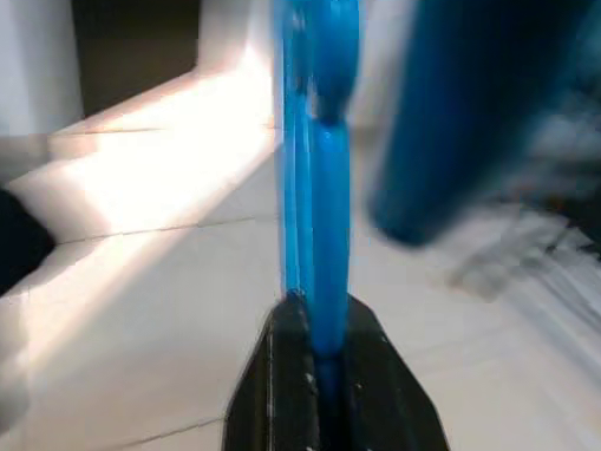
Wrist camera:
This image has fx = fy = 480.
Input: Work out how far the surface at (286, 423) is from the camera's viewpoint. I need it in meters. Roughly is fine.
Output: I'd estimate 0.06 m.
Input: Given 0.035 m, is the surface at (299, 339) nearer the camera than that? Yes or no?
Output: no
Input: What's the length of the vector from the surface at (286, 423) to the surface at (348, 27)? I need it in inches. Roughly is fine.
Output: About 2 in, straight-line.
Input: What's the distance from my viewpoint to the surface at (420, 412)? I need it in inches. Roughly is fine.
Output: That's 3 in.
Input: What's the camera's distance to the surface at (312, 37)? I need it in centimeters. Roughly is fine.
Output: About 6 cm from the camera.
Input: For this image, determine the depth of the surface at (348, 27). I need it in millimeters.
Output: Estimated at 64 mm.
